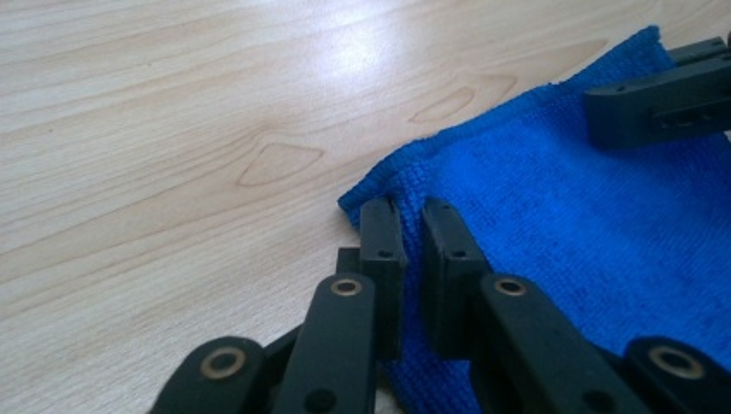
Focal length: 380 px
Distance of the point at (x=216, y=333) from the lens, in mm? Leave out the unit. 97
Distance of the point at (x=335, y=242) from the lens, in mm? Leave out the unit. 115
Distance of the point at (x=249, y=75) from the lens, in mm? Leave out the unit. 149
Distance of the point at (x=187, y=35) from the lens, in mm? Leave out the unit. 157
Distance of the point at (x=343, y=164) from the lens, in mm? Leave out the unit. 131
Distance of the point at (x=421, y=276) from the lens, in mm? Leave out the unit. 89
